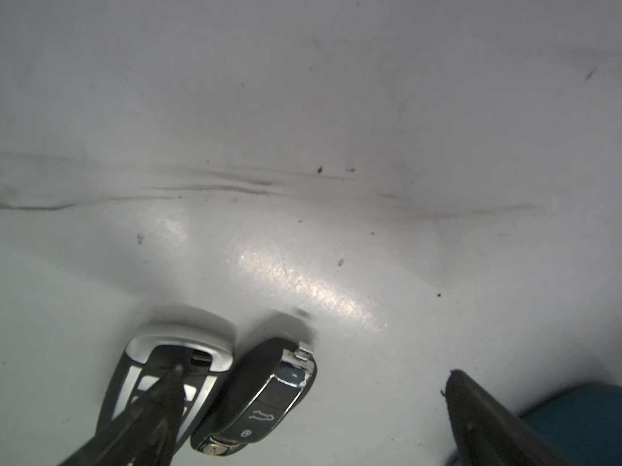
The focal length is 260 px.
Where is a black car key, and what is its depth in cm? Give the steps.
Location: (269, 382)
Endpoints: (230, 376), (278, 423)
Span in pixels = √((278 − 230)² + (423 − 376)²) = 67 px
Real span ≈ 2.9 cm
Distance from the camera = focal length × real span ÷ span in pixels = 260 × 2.9 ÷ 67 = 11.3 cm
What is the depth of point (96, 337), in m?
0.11
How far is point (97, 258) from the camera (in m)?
0.09
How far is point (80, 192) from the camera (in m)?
0.08
